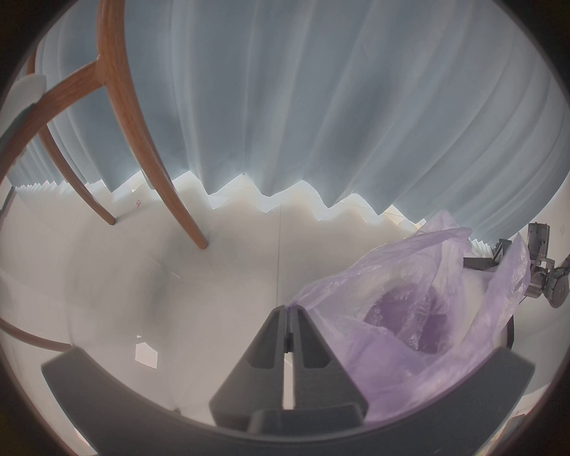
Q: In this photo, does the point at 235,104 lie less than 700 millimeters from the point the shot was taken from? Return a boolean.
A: true
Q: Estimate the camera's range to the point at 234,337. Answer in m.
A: about 0.284 meters
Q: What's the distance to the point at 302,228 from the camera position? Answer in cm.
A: about 46.4 centimeters
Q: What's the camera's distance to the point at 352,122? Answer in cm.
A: about 30.2 centimeters
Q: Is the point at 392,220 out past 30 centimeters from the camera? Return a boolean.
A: true
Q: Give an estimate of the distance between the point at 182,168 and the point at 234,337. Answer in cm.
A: about 50.1 centimeters
